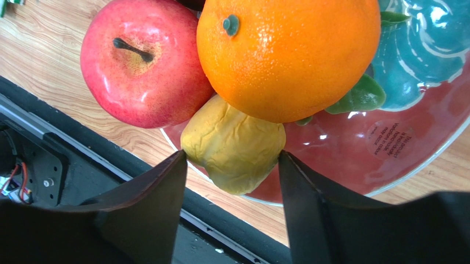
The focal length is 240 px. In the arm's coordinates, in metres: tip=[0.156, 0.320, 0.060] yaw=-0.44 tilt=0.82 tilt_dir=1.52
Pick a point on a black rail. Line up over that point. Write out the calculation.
Black rail: at (66, 148)
Spot straight below the gripper: (231, 158)
Error right in the picture ~ -0.234 m
Error up in the picture ~ -0.021 m, after correcting for the viewing angle (in raw pixels, the point is above the landing spot)
Picture right, in the arm's axes = (cos(yaw), sin(yaw)) = (cos(-0.44), sin(-0.44)) = (0.905, -0.426)
Picture up, in the arm's axes = (-sin(yaw), cos(yaw)) = (0.426, 0.905)
Move = error right * picture right + error up * picture up = -0.234 * (0.905, -0.426) + (-0.021) * (0.426, 0.905) = (-0.221, 0.081) m
Target = tip + move = (0.156, 0.320) + (-0.221, 0.081) = (-0.065, 0.401) m
Distance to move = sqrt((-0.221)**2 + 0.081**2) = 0.235 m
Already lined up (within 0.02 m)? 0.235 >= 0.02, so no
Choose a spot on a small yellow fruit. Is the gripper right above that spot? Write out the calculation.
Small yellow fruit: at (234, 143)
Spot straight below the gripper: (231, 158)
Error right in the picture ~ 0.011 m
Error up in the picture ~ 0.014 m
Picture right, in the arm's axes = (cos(yaw), sin(yaw)) = (cos(-0.44), sin(-0.44)) = (0.905, -0.426)
Picture up, in the arm's axes = (-sin(yaw), cos(yaw)) = (0.426, 0.905)
Move = error right * picture right + error up * picture up = 0.011 * (0.905, -0.426) + 0.014 * (0.426, 0.905) = (0.016, 0.008) m
Target = tip + move = (0.156, 0.320) + (0.016, 0.008) = (0.172, 0.328) m
Distance to move = sqrt(0.016**2 + 0.008**2) = 0.018 m
Lined up (within 0.02 m)? 0.018 < 0.02, so yes
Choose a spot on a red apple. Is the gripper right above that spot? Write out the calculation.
Red apple: at (141, 66)
Spot straight below the gripper: (231, 158)
Error right in the picture ~ -0.034 m
Error up in the picture ~ 0.054 m
Picture right, in the arm's axes = (cos(yaw), sin(yaw)) = (cos(-0.44), sin(-0.44)) = (0.905, -0.426)
Picture up, in the arm's axes = (-sin(yaw), cos(yaw)) = (0.426, 0.905)
Move = error right * picture right + error up * picture up = -0.034 * (0.905, -0.426) + 0.054 * (0.426, 0.905) = (-0.008, 0.063) m
Target = tip + move = (0.156, 0.320) + (-0.008, 0.063) = (0.148, 0.383) m
Distance to move = sqrt((-0.008)**2 + 0.063**2) = 0.064 m
Lined up (within 0.02 m)? 0.064 >= 0.02, so no
